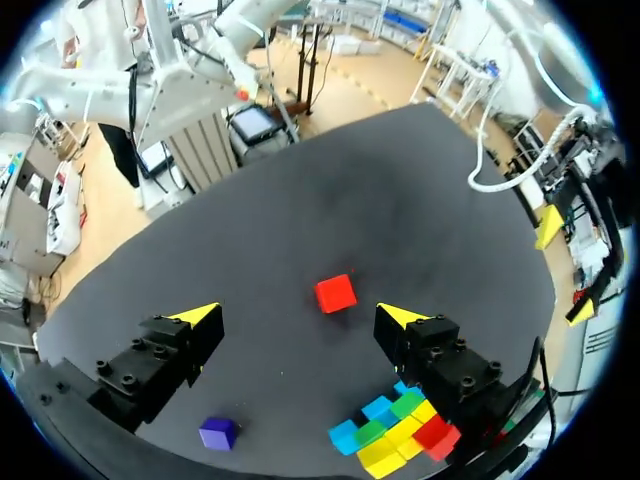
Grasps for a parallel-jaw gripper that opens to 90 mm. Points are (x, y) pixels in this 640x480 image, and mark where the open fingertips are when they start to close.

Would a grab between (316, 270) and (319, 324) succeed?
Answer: Yes

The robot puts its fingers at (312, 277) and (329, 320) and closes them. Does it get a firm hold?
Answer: Yes

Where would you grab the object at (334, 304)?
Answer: [[308, 303], [355, 286]]

